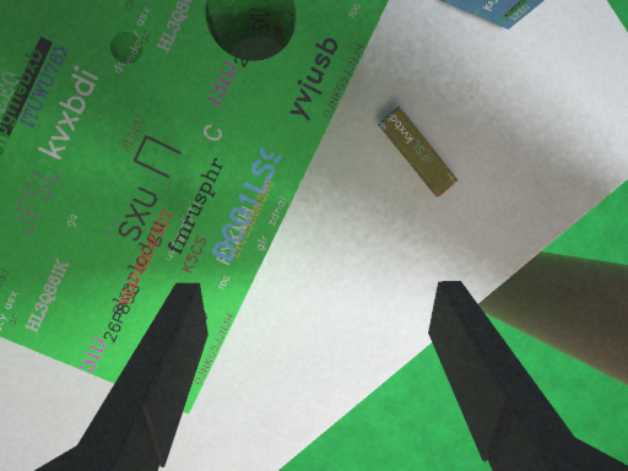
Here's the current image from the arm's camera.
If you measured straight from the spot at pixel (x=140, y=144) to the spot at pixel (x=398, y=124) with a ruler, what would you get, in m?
0.124

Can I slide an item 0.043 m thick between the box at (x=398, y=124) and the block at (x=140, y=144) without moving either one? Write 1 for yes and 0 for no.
0

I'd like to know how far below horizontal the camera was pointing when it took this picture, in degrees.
84

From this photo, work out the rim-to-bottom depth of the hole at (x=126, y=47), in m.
0.004

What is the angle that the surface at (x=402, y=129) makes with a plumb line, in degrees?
90

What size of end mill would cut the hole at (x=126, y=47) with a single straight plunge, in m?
0.011

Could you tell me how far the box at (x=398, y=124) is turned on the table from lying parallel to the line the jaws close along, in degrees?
49

